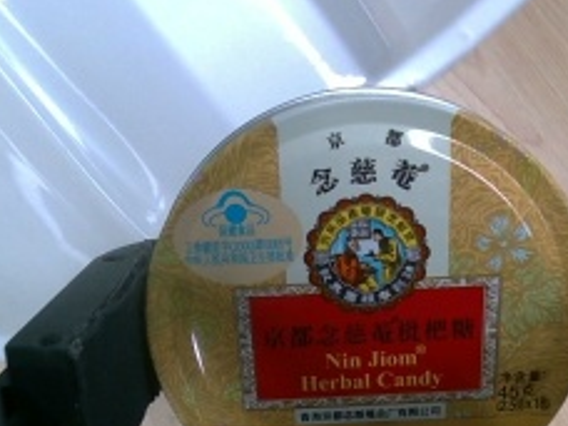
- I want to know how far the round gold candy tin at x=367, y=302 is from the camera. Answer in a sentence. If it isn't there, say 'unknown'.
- That's 7.3 cm.
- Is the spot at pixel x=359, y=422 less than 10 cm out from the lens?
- yes
